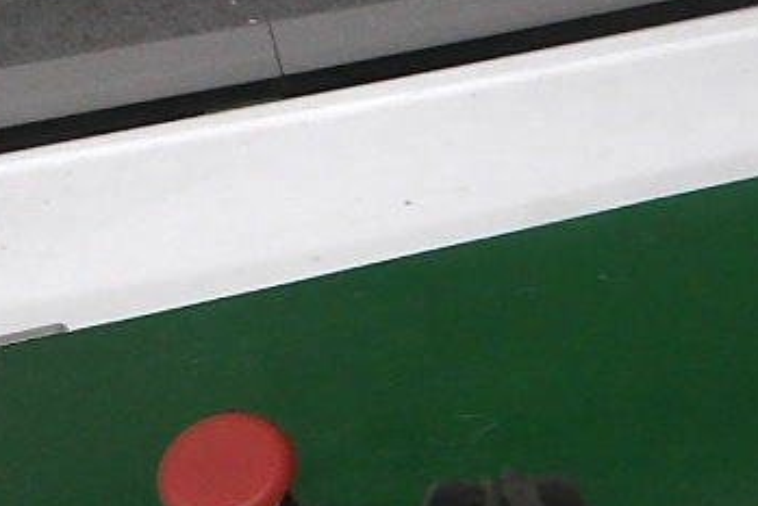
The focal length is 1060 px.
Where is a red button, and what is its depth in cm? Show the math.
Pixel: (229, 467)
Edge pixels: (159, 473), (294, 473)
Span in the image = 294 − 159 = 135 px
Real span ≈ 3.9 cm
Distance = focal length × real span / span in the image = 1060 × 3.9 / 135 = 30.6 cm
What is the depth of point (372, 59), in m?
0.592
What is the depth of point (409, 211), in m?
0.540
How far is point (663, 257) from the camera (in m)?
0.430
